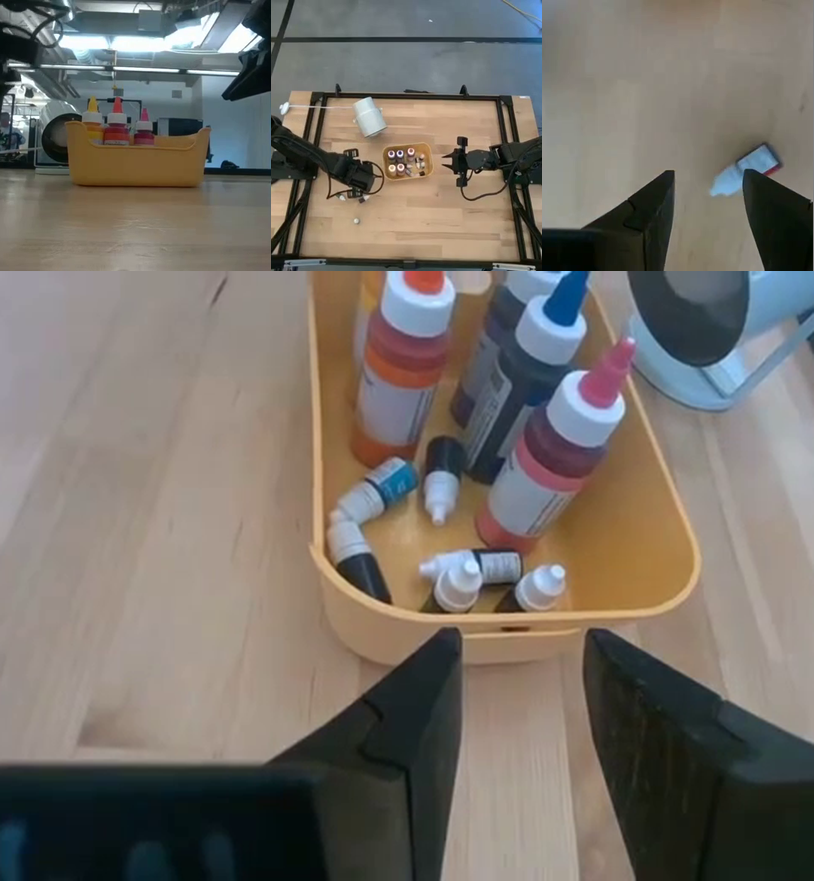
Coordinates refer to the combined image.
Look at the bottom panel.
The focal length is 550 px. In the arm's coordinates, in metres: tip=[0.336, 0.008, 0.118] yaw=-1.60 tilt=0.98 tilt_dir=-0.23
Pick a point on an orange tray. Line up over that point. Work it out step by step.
Orange tray: at (460, 529)
Going straight down, the gripper lands at: (401, 804)
Offset right in the picture: about 0.018 m
Offset up in the picture: about 0.133 m
Picture right, in the arm's axes = (cos(yaw), sin(yaw)) = (cos(-1.60), sin(-1.60)) = (-0.029, -1.000)
Picture up, in the arm's axes = (-sin(yaw), cos(yaw)) = (1.000, -0.029)
Move = offset right * picture right + offset up * picture up = 0.018 * (-0.029, -1.000) + 0.133 * (1.000, -0.029) = (0.132, -0.022) m
Target = tip + move = (0.336, 0.008) + (0.132, -0.022) = (0.468, -0.014) m
Length of the move = sqrt(0.132^2 + (-0.022)^2) = 0.134 m
Already lined up (within 0.02 m)? 0.134 >= 0.02, so no
